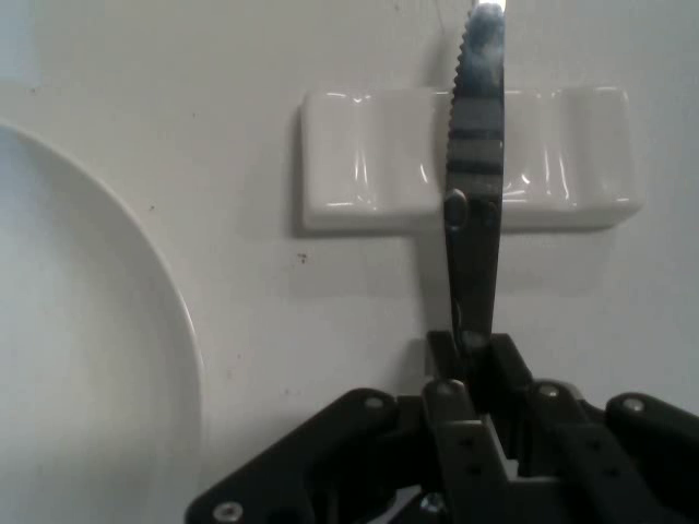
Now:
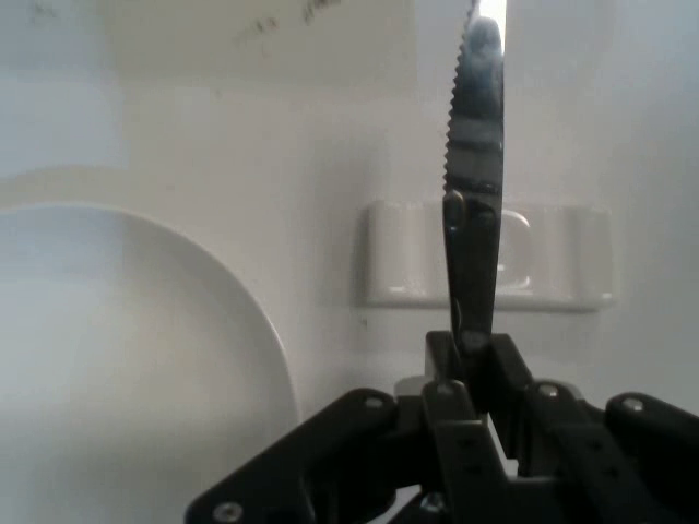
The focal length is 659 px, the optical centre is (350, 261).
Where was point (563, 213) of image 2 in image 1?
[561, 95]
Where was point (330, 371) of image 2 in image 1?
[261, 326]
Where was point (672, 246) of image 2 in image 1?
out of view
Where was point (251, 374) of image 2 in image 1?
[149, 334]
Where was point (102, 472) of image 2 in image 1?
out of view
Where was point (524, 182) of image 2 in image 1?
[508, 62]
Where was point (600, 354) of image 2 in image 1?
[619, 283]
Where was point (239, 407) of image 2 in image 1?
[136, 380]
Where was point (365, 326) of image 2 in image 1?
[305, 264]
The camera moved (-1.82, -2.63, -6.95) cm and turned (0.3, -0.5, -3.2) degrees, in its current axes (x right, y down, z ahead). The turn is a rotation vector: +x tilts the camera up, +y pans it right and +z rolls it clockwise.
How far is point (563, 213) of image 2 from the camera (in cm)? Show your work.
Same point in image 1: (561, 95)
Lens distortion: small
With the camera's turn undone = (561, 95) rotated by (-0.3, 0.5, 3.2) degrees = (576, 110)
Shift in y = 110 - 213 = -103 px
Pixels from centre = 110 - 261 = -151 px
Depth = (focal length * move down - pixels from centre * move ahead) / shift = (659 * (-2.63) - (-151) * (-6.95)) / (-103) = (-1733.17 - 1049.45) / (-103) = -2782.62 / (-103) = 27.0 cm
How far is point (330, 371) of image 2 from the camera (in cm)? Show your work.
Same point in image 1: (261, 326)
Lens distortion: small
With the camera's turn undone = (261, 326) rotated by (-0.3, 0.5, 3.2) degrees = (263, 324)
Shift in x = 263 - 330 = -67 px
Pixels from centre = 263 - 350 = -87 px
Depth = (focal length * move right - pixels from centre * move ahead) / shift = (659 * (-1.82) - (-87) * (-6.95)) / (-67) = (-1199.38 - 604.65) / (-67) = -1804.03 / (-67) = 26.9 cm
